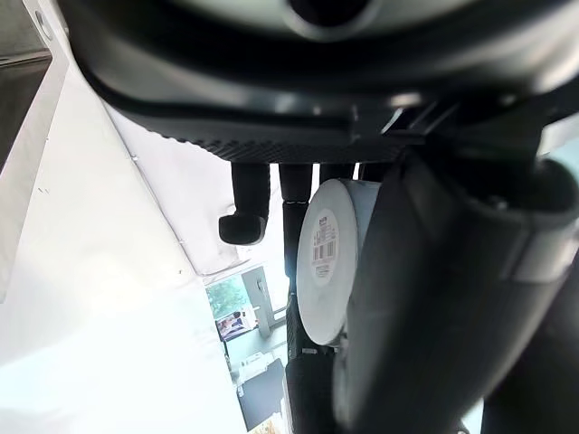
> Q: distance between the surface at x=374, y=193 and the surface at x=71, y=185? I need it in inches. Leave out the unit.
12.7
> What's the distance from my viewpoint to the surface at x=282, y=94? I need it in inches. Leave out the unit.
1.8
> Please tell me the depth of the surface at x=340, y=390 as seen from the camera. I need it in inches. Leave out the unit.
3.0
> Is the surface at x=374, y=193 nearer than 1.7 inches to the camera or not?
no
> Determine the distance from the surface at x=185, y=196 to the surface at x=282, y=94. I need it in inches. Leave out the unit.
26.5
